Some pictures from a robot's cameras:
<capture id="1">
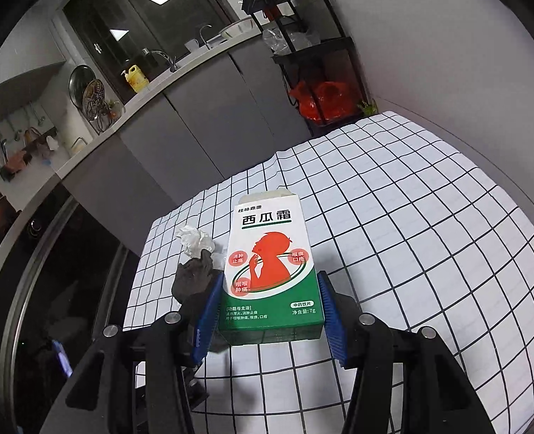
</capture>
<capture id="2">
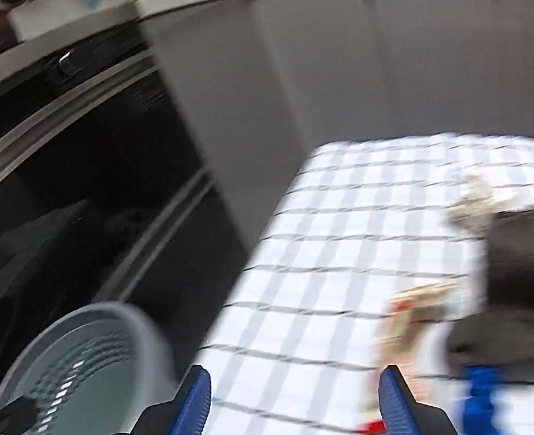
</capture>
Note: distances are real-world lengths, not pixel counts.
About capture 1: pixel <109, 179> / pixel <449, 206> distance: 111 cm
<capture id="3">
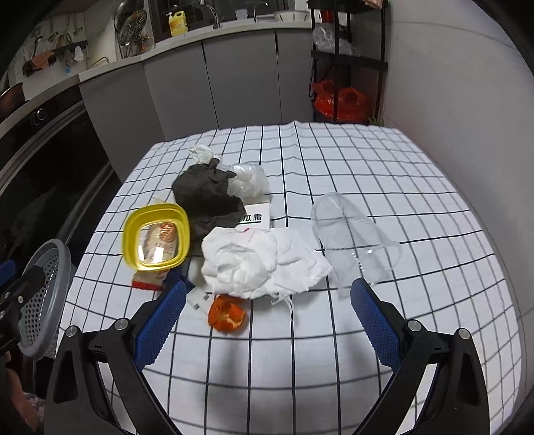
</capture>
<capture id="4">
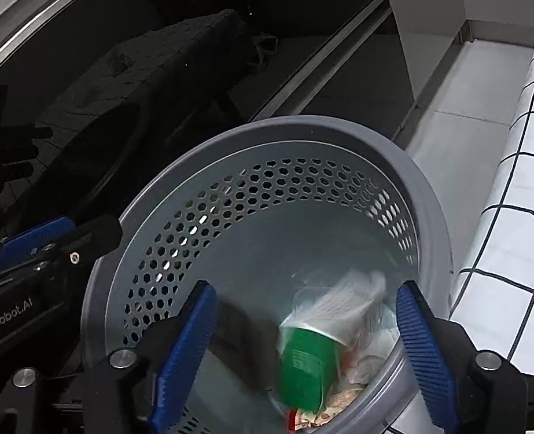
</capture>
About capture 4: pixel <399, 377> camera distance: 13 cm
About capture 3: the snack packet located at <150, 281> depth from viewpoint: 18 cm
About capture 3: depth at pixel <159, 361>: 15 cm
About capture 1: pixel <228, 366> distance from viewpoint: 20 cm
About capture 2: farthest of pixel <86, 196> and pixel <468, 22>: pixel <468, 22>
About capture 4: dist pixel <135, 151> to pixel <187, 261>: 12 cm
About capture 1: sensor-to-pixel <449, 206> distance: 20 cm
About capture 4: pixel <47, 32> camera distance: 24 cm
